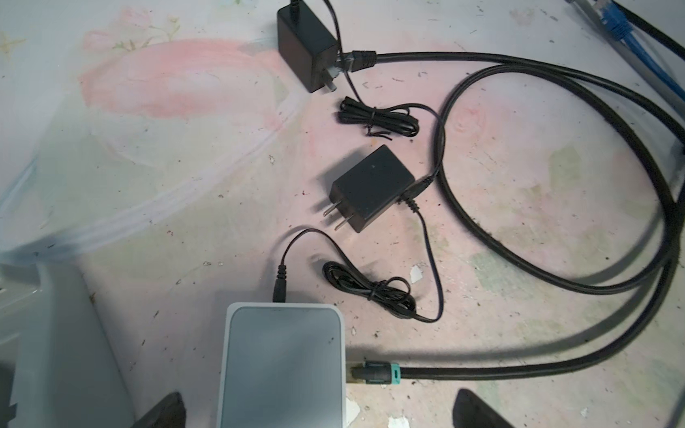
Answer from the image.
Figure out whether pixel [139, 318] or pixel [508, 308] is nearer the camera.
pixel [139, 318]
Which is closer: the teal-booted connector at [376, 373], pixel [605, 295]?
the teal-booted connector at [376, 373]
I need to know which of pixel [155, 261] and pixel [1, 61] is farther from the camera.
pixel [1, 61]
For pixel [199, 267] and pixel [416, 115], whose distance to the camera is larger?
pixel [416, 115]
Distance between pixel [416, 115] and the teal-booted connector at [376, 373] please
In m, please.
0.200 m
